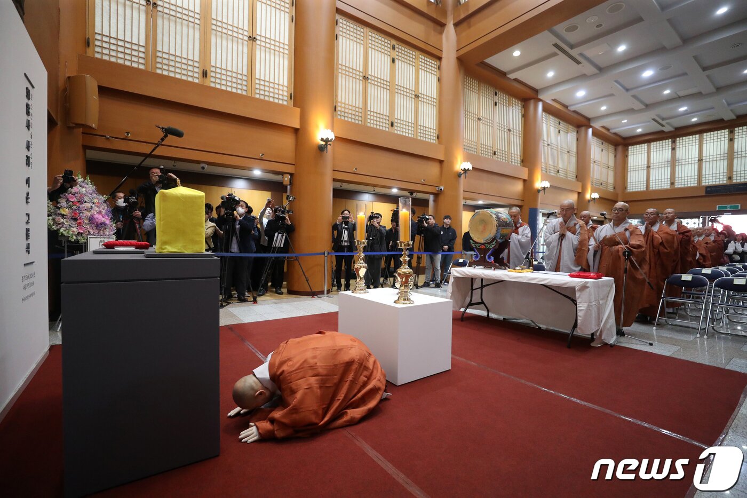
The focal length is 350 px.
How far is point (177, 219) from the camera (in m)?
1.55
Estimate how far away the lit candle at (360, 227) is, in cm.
345.1
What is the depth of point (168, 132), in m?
2.63
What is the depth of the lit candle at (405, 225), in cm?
276.6
